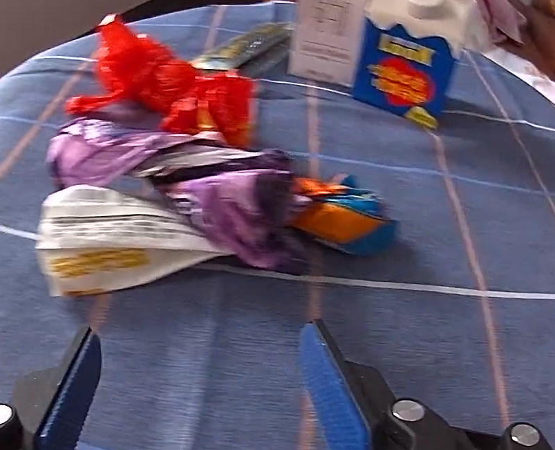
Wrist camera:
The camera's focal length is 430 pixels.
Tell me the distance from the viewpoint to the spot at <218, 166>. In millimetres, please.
189 millimetres
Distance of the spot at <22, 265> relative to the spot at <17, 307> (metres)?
0.024 metres
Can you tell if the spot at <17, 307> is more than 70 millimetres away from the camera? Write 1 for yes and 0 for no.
1
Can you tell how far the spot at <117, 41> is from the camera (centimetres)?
24.3 centimetres
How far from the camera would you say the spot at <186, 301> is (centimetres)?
17.6 centimetres
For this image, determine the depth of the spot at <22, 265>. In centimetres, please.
17.0 centimetres
